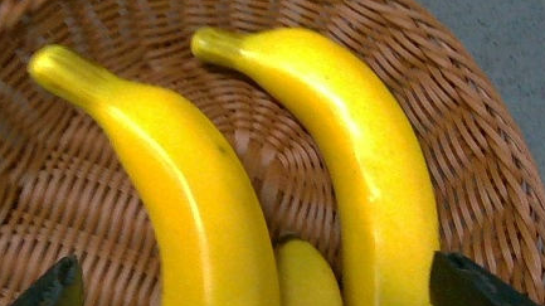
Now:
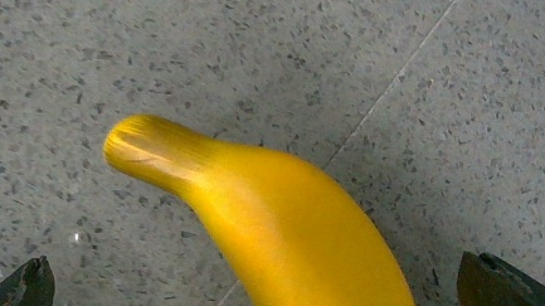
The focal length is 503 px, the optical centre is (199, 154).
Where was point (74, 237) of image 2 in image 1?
out of view
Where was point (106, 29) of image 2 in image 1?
out of view
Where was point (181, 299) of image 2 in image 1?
out of view
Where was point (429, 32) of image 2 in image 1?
out of view
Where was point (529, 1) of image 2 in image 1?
out of view
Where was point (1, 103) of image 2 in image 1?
out of view
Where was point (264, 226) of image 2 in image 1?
out of view
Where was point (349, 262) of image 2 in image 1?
out of view
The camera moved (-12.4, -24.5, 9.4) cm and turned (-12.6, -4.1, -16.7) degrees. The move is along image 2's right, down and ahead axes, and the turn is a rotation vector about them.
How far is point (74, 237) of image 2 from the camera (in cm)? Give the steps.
Same point in image 1: out of view, so can't triangulate
Depth ≈ 13.8 cm
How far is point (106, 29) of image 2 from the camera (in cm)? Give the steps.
Same point in image 1: out of view, so can't triangulate
Depth ≈ 14.7 cm
